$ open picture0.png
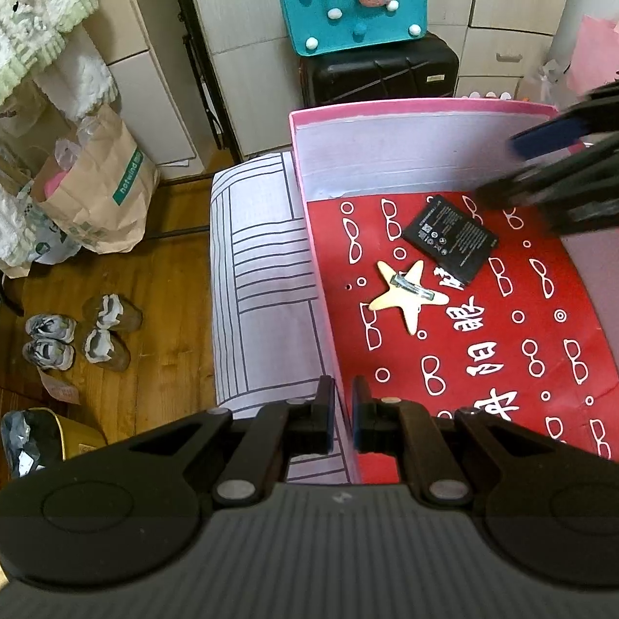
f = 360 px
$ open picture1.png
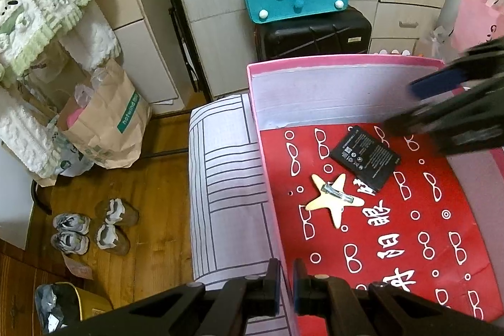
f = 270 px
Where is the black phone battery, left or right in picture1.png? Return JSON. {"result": "right"}
